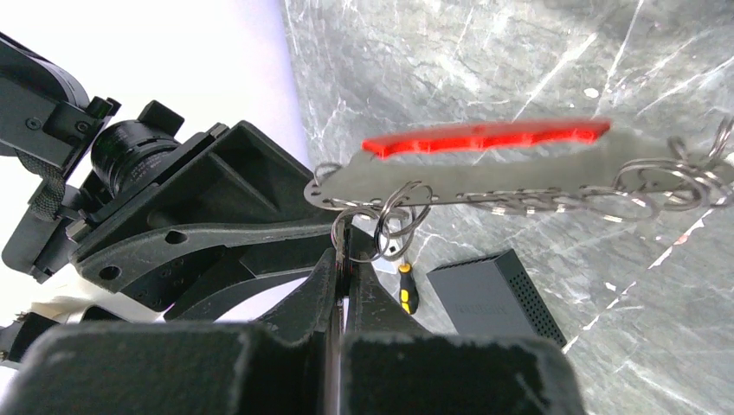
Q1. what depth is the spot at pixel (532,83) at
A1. Close to 25.3cm.

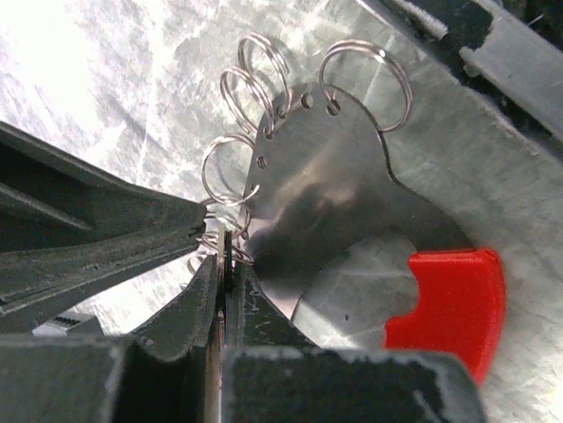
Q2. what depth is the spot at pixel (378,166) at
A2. Close to 10.5cm.

